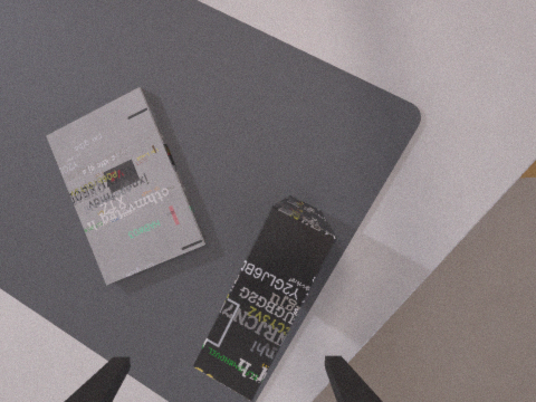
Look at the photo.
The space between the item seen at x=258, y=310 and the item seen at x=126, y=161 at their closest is 5.8 cm.
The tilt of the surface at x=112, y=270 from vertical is 90°.
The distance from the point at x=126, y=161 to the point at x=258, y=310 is 27.4 cm.
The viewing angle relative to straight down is 7°.
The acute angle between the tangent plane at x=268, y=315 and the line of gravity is 90°.
